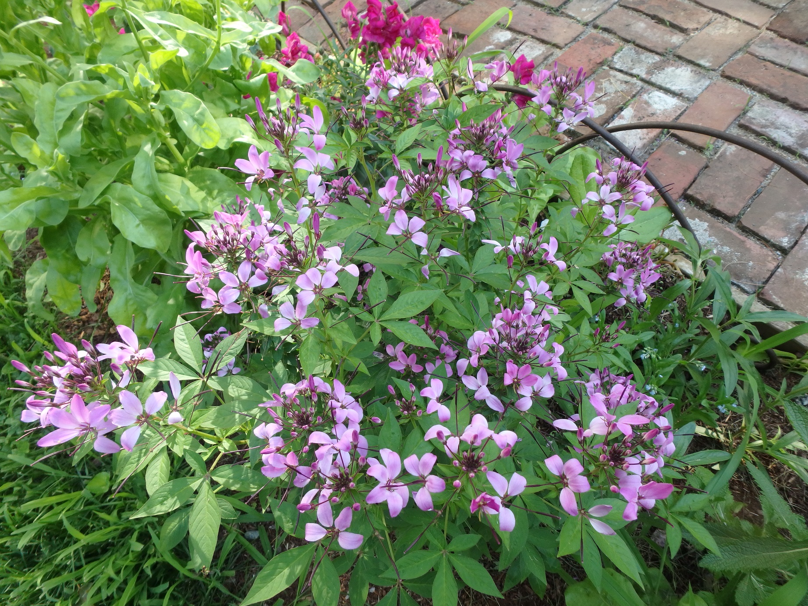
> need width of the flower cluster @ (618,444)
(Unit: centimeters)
Probably around 11.0 cm.
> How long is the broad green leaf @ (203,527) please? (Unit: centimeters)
7.2 cm, roughly.
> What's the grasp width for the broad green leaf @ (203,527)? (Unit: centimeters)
Best guess: 2.5 cm.
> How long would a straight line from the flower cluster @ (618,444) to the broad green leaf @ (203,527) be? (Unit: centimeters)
Estimated: 34.4 cm.
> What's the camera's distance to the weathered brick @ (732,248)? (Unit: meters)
Roughly 0.976 m from the viewpoint.
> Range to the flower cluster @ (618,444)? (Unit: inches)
It's roughly 17.9 in from the lens.
